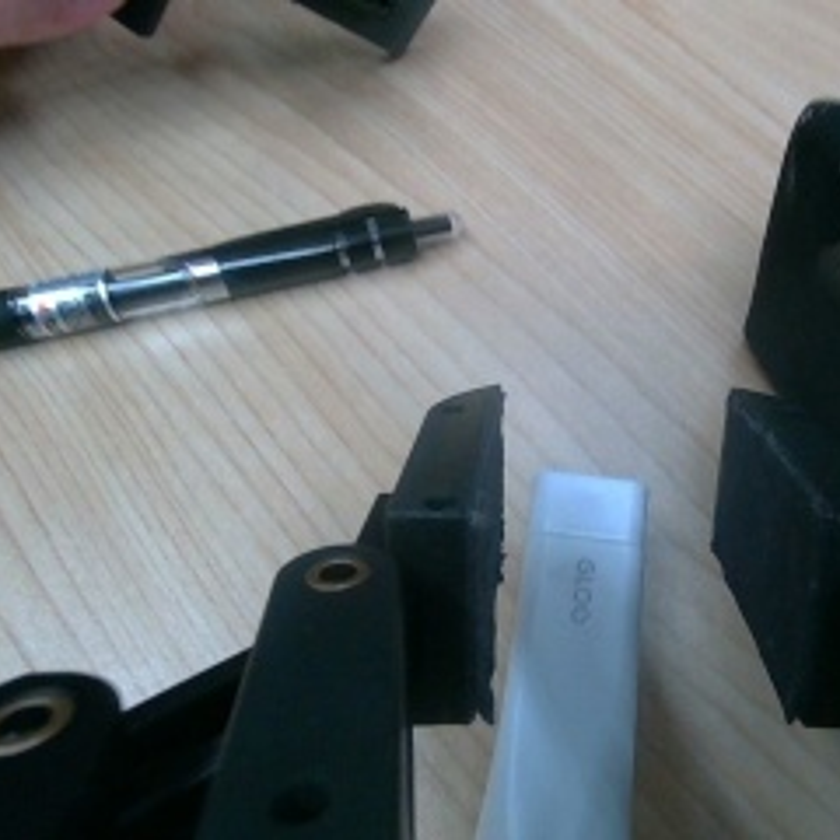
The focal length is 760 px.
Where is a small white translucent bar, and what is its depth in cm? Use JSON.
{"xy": [568, 649], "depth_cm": 11.3}
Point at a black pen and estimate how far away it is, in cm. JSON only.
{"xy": [131, 288], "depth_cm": 16.2}
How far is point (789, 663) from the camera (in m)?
0.08
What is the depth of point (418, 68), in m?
0.21
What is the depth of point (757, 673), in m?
0.13
